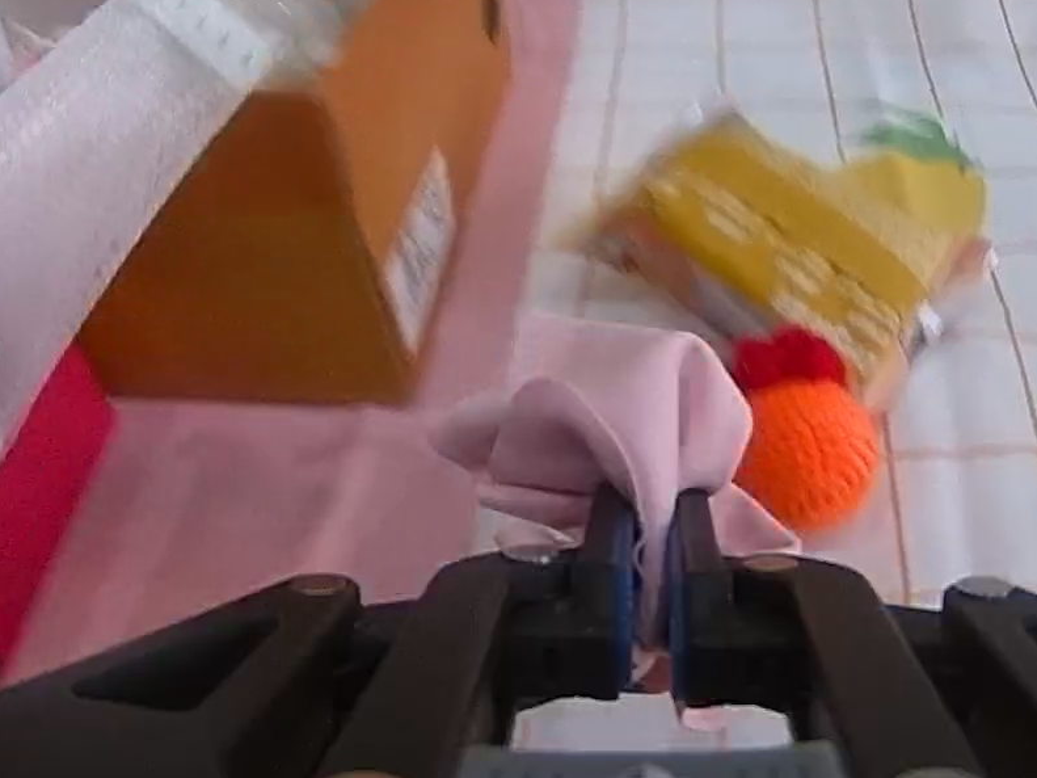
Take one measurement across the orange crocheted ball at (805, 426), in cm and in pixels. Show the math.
True size ≈ 5.5 cm
Edges: (801, 329), (811, 536)
Size in pixels = √((811 - 801)² + (536 - 329)²) = 207 px
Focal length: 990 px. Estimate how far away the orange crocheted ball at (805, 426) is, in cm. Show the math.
Distance = focal length × true size / size in pixels = 990 × 5.5 / 207 = 26.3 cm
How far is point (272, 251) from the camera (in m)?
0.262
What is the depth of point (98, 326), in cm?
28.4
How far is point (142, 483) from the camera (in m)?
0.283
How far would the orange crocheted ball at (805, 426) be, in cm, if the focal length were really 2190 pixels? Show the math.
Distance = focal length × true size / size in pixels = 2190 × 5.5 / 207 = 58.2 cm
